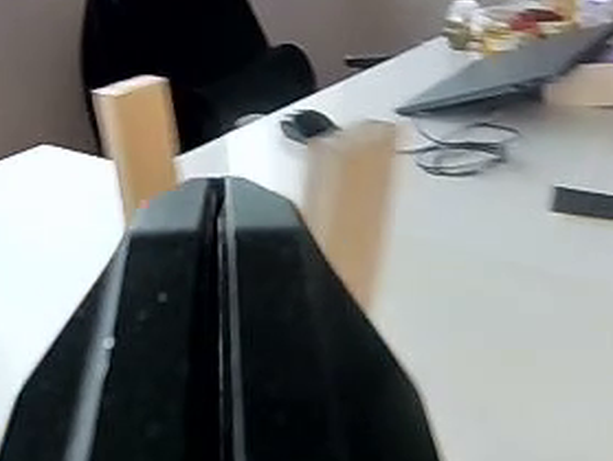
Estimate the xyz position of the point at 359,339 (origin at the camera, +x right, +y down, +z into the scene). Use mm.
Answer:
(5, 11, 68)

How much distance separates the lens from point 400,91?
109.2 cm

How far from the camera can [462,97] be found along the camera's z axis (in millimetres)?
931

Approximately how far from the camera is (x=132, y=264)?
0.238 feet

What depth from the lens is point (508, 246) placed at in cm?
63.5

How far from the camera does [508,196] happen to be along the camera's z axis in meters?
0.727

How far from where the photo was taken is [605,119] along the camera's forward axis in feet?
2.956

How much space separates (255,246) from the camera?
0.246ft

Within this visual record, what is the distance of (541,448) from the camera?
42.6cm

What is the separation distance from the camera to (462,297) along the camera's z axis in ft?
1.863
